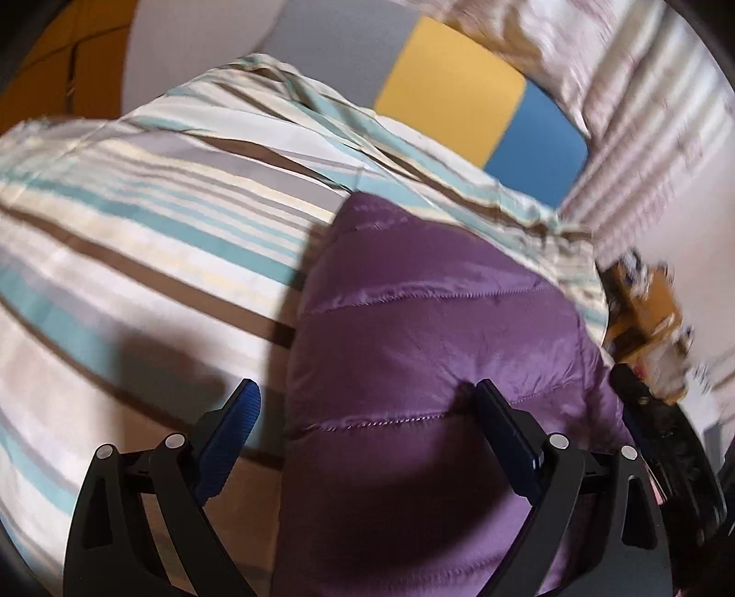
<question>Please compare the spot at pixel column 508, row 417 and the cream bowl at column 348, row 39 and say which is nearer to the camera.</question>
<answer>Not in view.</answer>
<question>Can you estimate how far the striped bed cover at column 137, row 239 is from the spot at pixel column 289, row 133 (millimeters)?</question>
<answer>Approx. 302 mm.</answer>
